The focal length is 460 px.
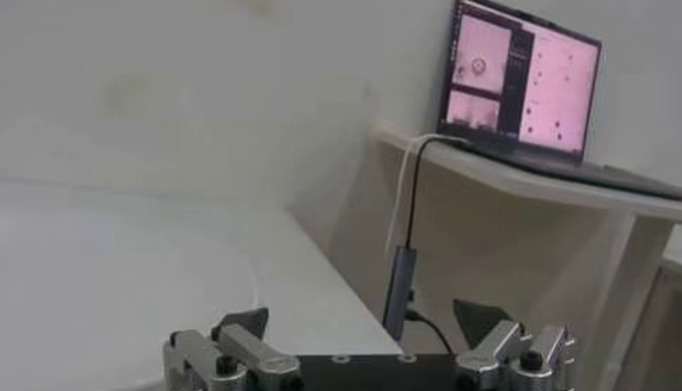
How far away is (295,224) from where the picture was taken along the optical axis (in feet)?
2.28

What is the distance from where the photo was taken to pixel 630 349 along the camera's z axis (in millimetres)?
1077

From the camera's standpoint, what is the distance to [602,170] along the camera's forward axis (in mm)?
799

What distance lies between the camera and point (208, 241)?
19.04 inches

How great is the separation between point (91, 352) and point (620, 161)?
1.10 metres

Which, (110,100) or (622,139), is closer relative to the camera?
(110,100)

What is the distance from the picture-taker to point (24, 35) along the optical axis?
0.59m

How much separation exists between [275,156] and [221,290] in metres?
0.38

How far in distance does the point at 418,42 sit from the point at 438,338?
57.0 centimetres

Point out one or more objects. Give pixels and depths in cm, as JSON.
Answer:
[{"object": "laptop", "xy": [521, 81], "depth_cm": 84.8}]

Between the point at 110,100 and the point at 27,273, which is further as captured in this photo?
the point at 110,100

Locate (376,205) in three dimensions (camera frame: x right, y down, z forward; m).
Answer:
(0.065, 0.018, 0.837)

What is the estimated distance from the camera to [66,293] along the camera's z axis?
36.9cm

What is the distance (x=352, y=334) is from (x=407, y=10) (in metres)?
0.57

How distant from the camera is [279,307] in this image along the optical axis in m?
0.43

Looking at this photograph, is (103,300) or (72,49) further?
(72,49)

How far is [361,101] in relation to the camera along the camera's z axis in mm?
782

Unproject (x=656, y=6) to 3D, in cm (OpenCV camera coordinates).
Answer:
(66.0, -39.6, 96.7)
